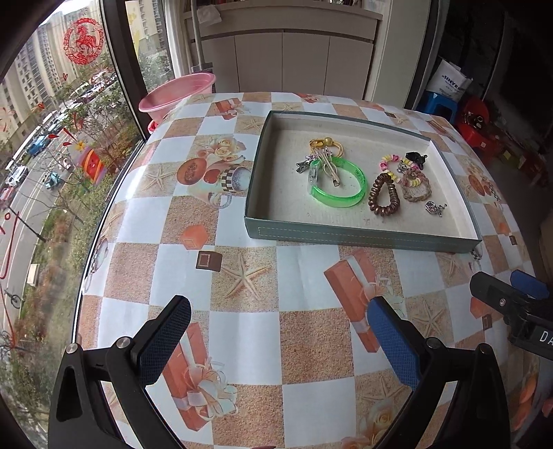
In this picture, how far from the camera is the shallow grey-green tray at (359, 237)? Answer in millimetres. Reply in plain English. About 194 millimetres from the camera.
Determine the distance from the spot at pixel (185, 206) to the round table at (241, 310). Answer in millimetres. Reply in plain English. ~136 millimetres
Guess how far the spot at pixel (185, 206) is from the lens. Answer in millimetres. Reply in plain English. About 231 millimetres from the camera.
Distance of the pink basin at (177, 95) relative to the spot at pixel (131, 272)? Answer in millimetres. Reply in plain English. It comes to 1126 millimetres.
